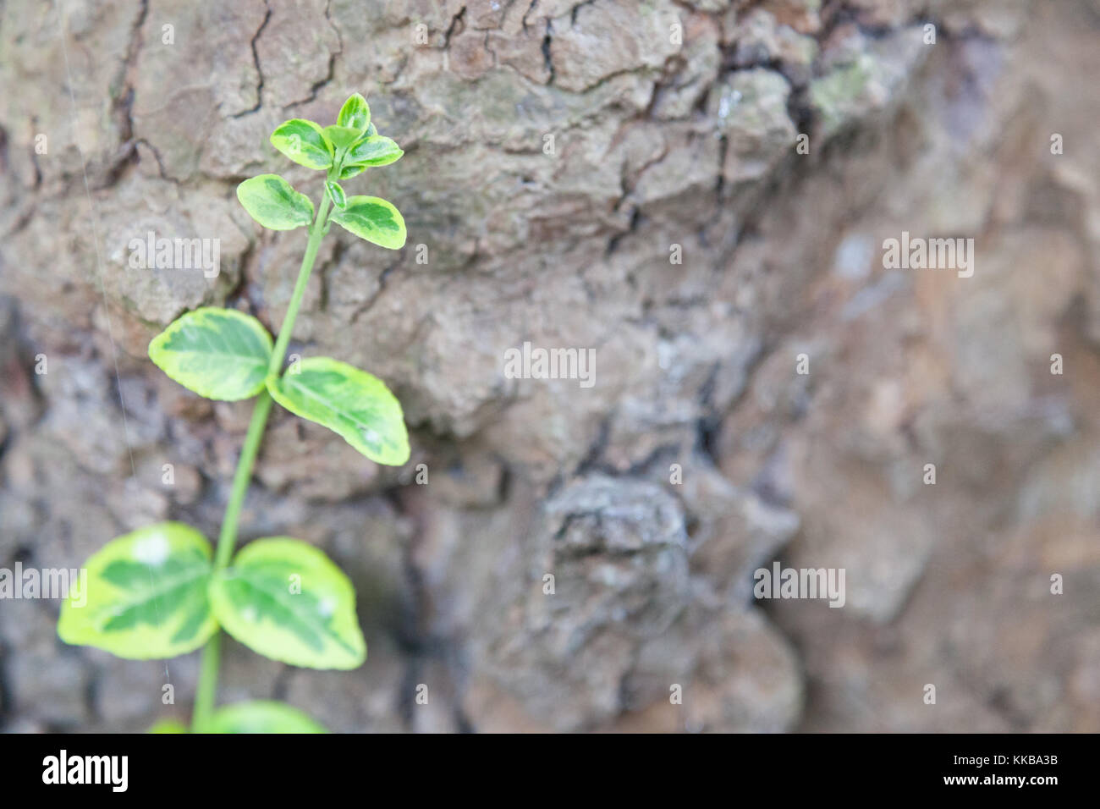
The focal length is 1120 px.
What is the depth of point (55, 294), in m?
0.20
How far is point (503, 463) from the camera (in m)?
0.21
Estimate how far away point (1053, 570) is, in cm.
23.4
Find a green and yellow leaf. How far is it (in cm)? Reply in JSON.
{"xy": [289, 604], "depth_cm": 18.1}
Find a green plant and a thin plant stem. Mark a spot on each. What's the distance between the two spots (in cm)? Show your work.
Green plant: pixel (238, 366), depth ~ 17.9 cm
Thin plant stem: pixel (249, 460), depth ~ 18.3 cm
Difference across the image ~ 1.5 cm
Depth difference = 18.3 - 17.9 = 0.4 cm
Straight-line distance = sqrt(difference across the image**2 + depth difference**2) = sqrt(1.5**2 + 0.4**2) = 1.6 cm
